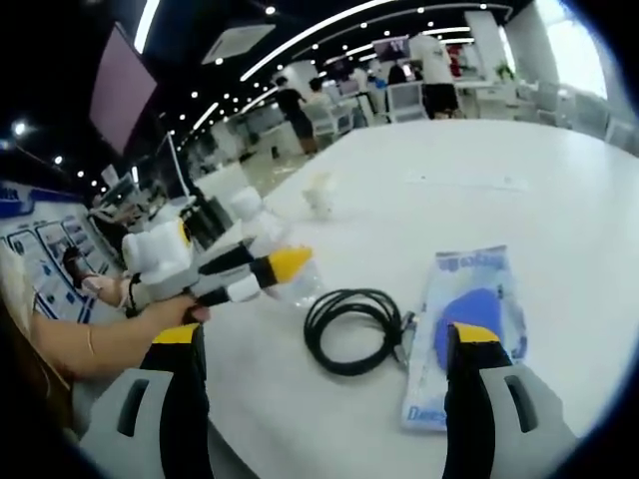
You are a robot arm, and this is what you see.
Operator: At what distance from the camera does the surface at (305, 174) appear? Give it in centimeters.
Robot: 74.3
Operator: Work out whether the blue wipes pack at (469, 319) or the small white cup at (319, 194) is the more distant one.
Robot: small white cup
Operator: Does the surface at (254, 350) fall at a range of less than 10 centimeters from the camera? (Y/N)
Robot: N
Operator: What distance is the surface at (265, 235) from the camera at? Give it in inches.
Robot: 8.7
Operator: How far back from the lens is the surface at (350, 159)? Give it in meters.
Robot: 0.688
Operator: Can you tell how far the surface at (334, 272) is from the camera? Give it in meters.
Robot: 0.318
